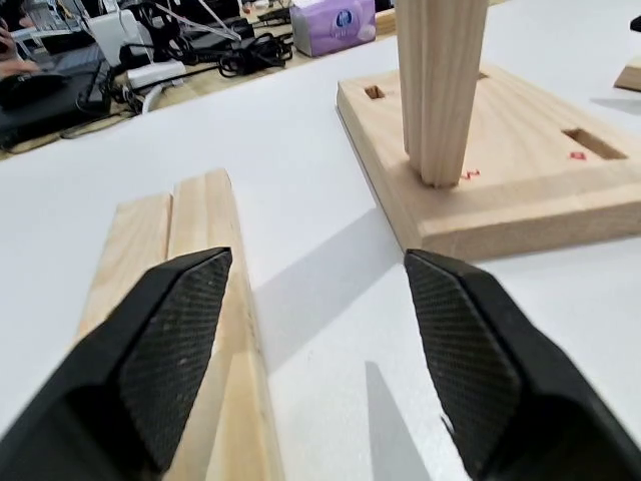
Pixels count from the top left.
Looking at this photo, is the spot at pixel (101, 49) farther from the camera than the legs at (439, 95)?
Yes

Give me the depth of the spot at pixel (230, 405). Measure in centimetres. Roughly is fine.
Around 10 centimetres.

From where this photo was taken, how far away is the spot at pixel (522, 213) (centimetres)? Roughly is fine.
14 centimetres from the camera.

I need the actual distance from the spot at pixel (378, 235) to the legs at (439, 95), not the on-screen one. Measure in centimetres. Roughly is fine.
Approximately 8 centimetres.

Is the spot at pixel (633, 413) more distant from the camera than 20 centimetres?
No

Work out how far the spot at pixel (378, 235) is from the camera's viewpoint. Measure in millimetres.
About 176 millimetres from the camera.

